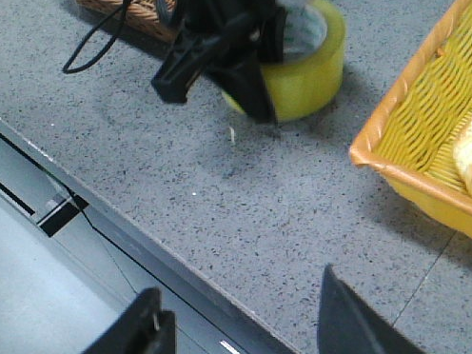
best vertical move in the frame to get closer to the tape at pixel (304, 83): up
Looking at the tape at pixel (304, 83), you'd find the gripper off to the left in this shot.
